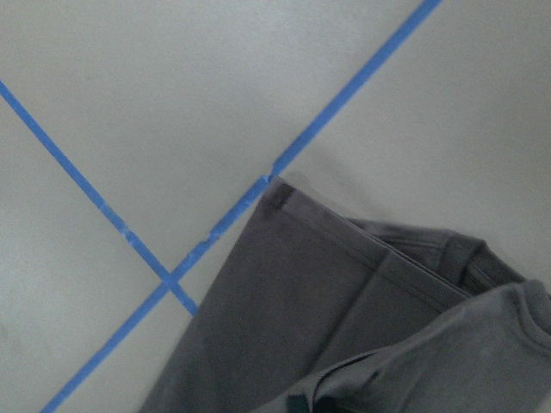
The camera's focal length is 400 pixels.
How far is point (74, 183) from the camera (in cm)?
35.8
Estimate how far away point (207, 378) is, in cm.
32.7
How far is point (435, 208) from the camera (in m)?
0.280
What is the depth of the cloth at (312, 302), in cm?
30.3
